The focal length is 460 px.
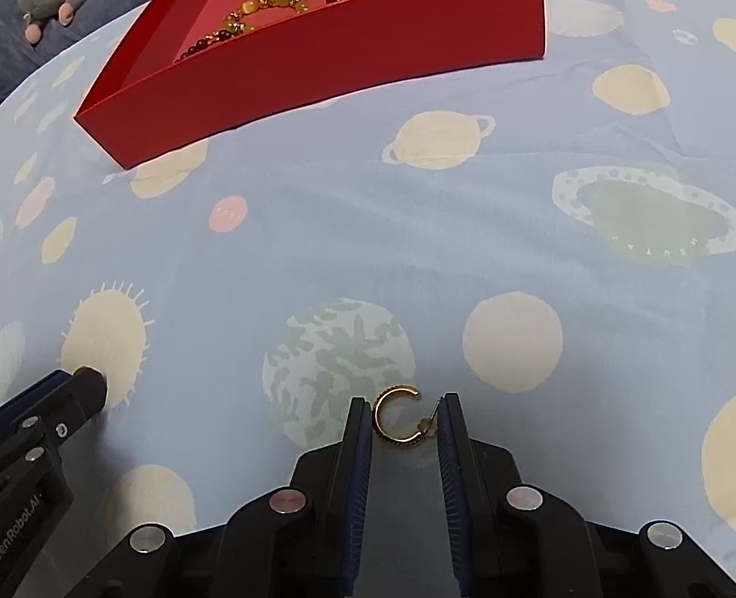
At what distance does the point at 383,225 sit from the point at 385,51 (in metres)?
0.08

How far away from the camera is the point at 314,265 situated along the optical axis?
16.4cm

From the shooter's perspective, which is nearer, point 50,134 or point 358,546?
point 358,546

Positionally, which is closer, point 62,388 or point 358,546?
point 358,546

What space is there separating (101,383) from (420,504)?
135mm

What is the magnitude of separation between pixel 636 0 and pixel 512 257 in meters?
0.19

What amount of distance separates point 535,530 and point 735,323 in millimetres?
99

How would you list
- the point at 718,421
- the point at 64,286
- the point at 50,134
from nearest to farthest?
1. the point at 718,421
2. the point at 64,286
3. the point at 50,134

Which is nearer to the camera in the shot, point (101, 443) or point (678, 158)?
point (678, 158)

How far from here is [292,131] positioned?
0.20m

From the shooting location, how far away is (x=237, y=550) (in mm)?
65

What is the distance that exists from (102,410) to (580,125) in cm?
22.6

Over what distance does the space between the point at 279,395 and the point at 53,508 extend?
0.279 feet

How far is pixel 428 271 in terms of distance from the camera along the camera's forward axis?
149 mm

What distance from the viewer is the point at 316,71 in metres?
0.19

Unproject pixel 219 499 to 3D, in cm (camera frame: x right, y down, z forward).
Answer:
(-4.9, 6.5, 13.5)

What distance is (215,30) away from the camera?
292 millimetres

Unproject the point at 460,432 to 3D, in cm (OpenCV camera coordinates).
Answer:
(2.1, 3.0, 10.0)

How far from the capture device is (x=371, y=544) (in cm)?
11.6

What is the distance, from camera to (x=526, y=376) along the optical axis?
12.4 cm

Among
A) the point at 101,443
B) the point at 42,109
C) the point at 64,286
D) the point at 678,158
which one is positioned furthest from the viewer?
the point at 42,109

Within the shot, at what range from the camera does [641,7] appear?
183mm

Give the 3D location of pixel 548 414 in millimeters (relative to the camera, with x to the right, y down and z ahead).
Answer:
(49, 32, 118)
